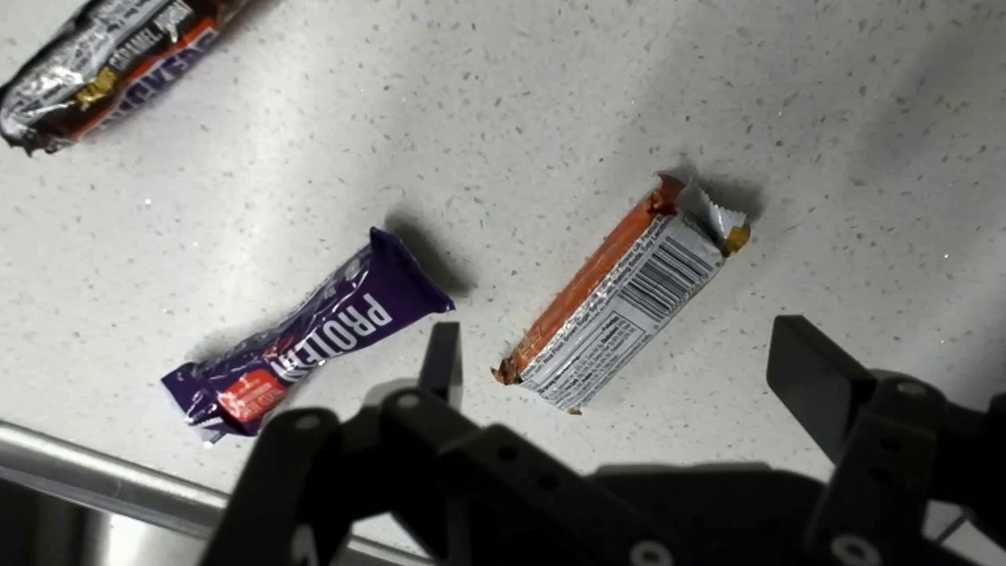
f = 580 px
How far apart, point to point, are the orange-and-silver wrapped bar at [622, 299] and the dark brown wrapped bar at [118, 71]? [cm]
approx. 20.0 cm
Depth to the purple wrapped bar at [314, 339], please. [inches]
approx. 9.5 in
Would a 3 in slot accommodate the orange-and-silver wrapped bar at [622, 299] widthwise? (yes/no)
yes
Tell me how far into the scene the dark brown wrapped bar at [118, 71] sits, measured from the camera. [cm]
approx. 20.1 cm
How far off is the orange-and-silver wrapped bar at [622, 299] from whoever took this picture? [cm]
approx. 23.0 cm
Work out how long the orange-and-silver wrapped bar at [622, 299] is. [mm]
approx. 109 mm
